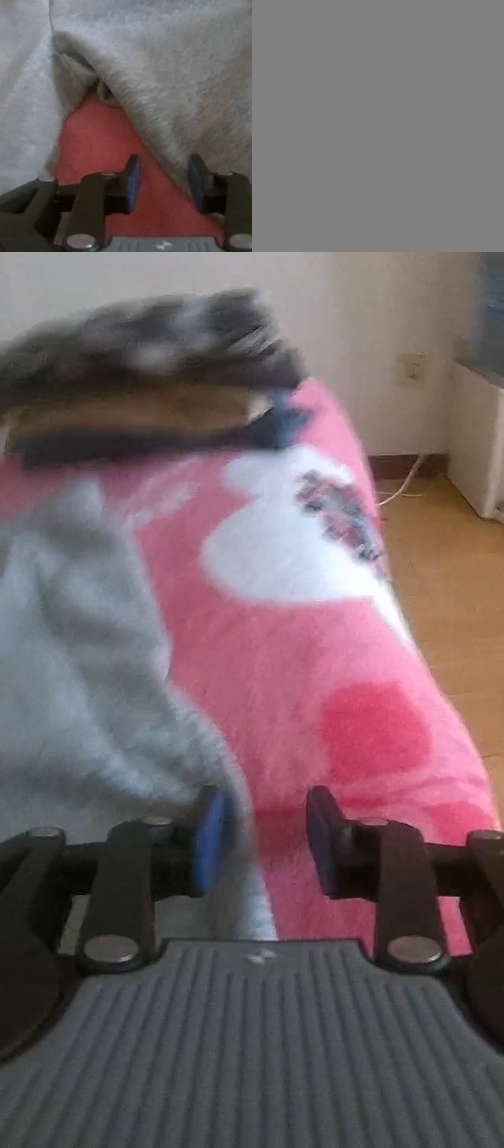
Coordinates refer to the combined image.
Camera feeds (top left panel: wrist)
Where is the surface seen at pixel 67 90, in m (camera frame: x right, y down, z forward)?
(-0.043, -0.025, 0.199)

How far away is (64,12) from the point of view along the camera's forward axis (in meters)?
0.249

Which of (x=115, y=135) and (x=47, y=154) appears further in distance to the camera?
(x=115, y=135)

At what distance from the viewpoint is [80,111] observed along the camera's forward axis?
0.664 feet

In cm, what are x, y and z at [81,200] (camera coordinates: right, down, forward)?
(-1.4, 2.3, 8.4)

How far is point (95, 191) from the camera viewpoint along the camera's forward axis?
89mm

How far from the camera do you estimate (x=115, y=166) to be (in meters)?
0.175

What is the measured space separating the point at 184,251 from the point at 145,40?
191 mm

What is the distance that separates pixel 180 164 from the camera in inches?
6.32

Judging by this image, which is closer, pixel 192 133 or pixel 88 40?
pixel 192 133

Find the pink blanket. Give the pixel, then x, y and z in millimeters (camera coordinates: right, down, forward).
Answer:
(101, 136), at (-16, 7, 189)

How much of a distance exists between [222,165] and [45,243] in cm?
11.8

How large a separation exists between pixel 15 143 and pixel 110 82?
78 mm

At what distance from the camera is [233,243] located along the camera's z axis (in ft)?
0.198

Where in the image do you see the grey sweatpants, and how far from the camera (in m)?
[190,51], 0.214 m

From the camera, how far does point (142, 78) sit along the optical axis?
0.191 metres

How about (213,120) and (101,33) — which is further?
(101,33)

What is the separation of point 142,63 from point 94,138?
2.60 inches

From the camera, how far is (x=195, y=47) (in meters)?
0.218
